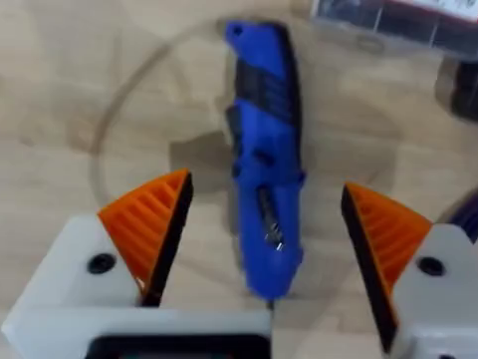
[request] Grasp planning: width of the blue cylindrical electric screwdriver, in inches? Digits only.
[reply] 1.9
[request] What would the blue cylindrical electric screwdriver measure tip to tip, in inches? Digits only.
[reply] 7.9
